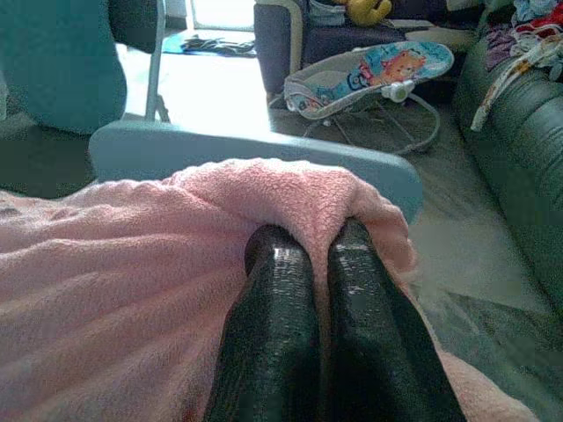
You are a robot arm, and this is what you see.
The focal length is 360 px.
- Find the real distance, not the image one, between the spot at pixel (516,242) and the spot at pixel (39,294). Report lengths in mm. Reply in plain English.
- Somewhere around 1198mm.
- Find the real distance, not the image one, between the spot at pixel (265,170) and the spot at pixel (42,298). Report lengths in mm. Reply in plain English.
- Somewhere around 71mm.
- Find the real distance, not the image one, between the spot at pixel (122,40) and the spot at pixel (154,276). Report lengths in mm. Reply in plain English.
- Somewhere around 752mm.
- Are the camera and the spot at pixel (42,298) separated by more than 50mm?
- yes
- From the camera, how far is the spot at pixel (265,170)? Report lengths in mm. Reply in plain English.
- I'd say 100mm.
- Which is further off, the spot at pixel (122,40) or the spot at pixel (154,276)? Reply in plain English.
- My answer is the spot at pixel (122,40).
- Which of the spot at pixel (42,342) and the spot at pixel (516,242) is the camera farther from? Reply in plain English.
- I'd go with the spot at pixel (516,242).
